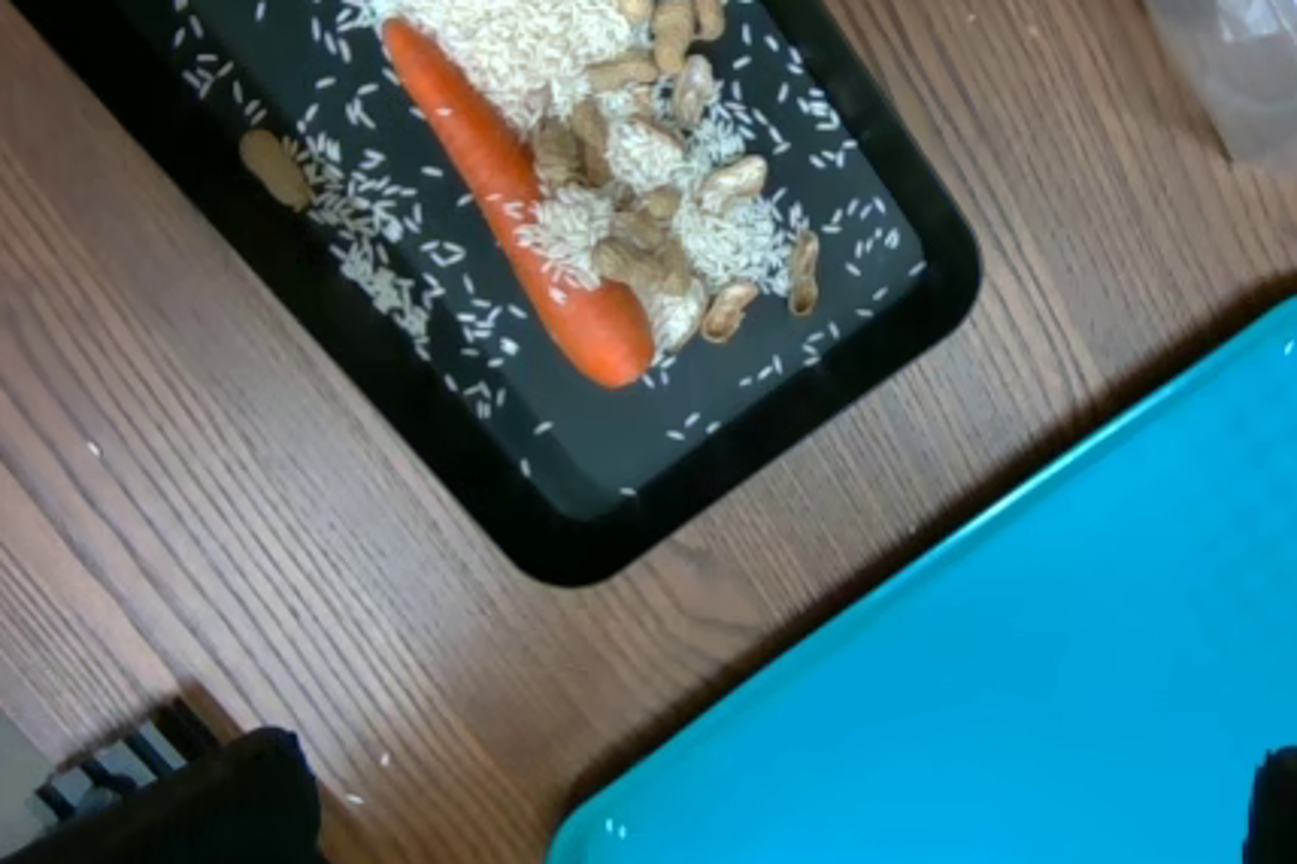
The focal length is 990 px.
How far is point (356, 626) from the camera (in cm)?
37.5
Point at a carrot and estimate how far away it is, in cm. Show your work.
Pixel: (595, 322)
Edges: (383, 36), (637, 375)
Apparent size = √((637 − 383)² + (375 − 36)²) = 424 px
Physical size ≈ 13.4 cm
Distance from the camera = focal length × physical size ÷ apparent size = 990 × 13.4 ÷ 424 = 31.3 cm
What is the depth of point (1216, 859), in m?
0.435
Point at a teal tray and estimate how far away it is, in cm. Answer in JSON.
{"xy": [1271, 580], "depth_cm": 39.9}
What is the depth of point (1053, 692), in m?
0.405
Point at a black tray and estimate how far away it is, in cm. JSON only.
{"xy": [550, 489], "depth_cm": 36.5}
